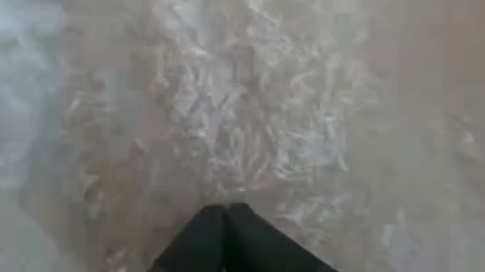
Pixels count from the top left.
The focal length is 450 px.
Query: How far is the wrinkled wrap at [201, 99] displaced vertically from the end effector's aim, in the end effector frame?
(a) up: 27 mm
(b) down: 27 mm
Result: a
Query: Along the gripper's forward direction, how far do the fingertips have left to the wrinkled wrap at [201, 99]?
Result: 10 mm.
